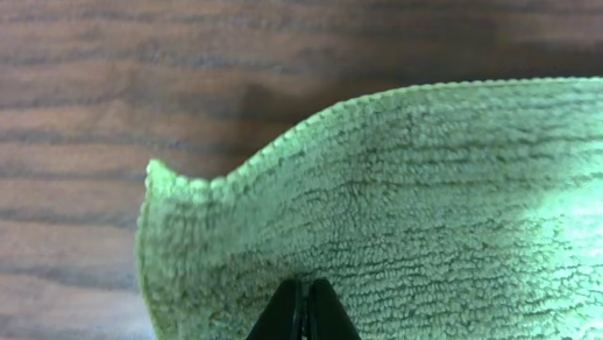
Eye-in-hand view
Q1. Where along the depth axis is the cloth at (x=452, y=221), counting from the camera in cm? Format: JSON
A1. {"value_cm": 9.1}

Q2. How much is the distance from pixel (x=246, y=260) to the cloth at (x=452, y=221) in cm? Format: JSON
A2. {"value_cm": 5.1}

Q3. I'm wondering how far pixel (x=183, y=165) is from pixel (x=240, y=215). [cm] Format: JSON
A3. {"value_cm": 2.1}

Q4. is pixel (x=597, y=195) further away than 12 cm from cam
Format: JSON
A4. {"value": false}

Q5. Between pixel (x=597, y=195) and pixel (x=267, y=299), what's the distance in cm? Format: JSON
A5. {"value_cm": 8.3}

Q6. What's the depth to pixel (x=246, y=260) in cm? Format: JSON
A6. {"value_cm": 9.4}

